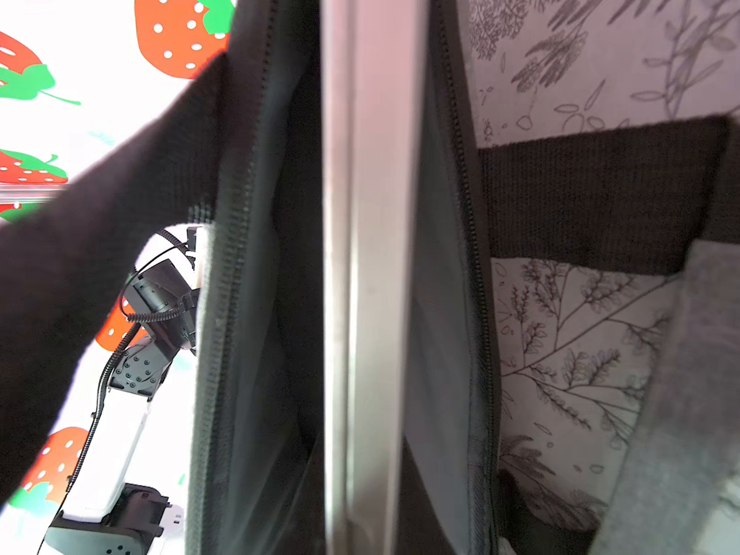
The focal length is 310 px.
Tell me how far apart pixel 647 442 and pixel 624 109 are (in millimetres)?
96

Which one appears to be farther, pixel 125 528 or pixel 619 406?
pixel 125 528

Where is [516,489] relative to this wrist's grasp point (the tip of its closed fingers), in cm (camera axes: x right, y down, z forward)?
(7.5, 4.9, 6.3)

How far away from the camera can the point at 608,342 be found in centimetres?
11.1

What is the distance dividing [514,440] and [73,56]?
0.699 metres

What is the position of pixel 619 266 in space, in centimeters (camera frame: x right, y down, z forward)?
(8.1, -0.3, 10.4)

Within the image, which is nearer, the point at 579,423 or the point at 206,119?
the point at 206,119

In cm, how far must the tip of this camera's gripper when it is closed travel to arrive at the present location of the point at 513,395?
9.6

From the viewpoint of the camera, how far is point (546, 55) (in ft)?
0.406

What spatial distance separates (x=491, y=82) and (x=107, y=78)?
0.626 m

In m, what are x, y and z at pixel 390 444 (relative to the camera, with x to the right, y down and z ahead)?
(0.004, 0.031, 0.064)

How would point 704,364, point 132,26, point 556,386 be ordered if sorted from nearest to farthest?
point 704,364
point 556,386
point 132,26

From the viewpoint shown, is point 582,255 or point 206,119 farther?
point 582,255

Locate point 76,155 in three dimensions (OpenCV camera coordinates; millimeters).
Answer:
(-652, -251, 662)

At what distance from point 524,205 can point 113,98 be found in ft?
2.322

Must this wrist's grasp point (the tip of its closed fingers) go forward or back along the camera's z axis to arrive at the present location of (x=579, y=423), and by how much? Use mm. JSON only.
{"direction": "forward", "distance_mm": 29}

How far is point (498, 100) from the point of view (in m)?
0.150

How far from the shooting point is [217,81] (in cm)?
6.9

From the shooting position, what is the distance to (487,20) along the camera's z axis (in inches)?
6.00

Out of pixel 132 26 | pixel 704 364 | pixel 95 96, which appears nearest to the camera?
pixel 704 364

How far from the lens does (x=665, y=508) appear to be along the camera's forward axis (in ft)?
0.319

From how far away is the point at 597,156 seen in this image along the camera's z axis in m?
0.106

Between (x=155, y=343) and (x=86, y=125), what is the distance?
47.4cm

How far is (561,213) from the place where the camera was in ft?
0.386

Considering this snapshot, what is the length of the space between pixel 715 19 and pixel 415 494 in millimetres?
130

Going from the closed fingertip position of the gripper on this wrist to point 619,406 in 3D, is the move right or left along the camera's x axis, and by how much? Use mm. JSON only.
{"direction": "right", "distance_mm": 87}

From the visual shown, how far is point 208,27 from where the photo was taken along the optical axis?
1.413ft
